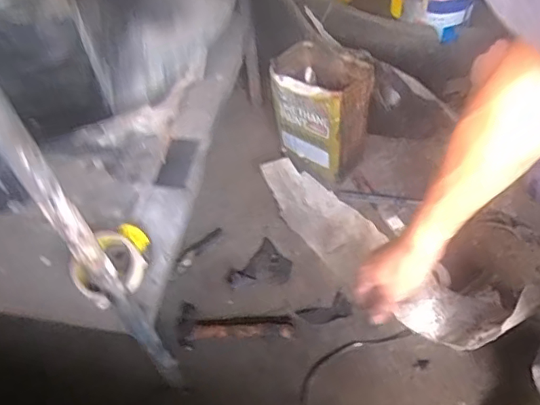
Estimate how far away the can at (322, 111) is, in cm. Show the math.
Edges: (323, 43), (324, 180)
Physical span parallel to the image plane ≈ 27.0 cm
Apparent span = √((324 − 323)² + (180 − 43)²) = 137 px
Focal length ≈ 530 px
Depth = focal length × physical span ÷ apparent span = 530 × 27.0 ÷ 137 = 104.5 cm
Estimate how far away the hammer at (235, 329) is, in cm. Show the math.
Edges: (177, 322), (292, 337)
Physical span parallel to the image plane ≈ 20.2 cm
Apparent span = √((292 − 177)² + (337 − 322)²) = 116 px
Depth = focal length × physical span ÷ apparent span = 530 × 20.2 ÷ 116 = 92.3 cm
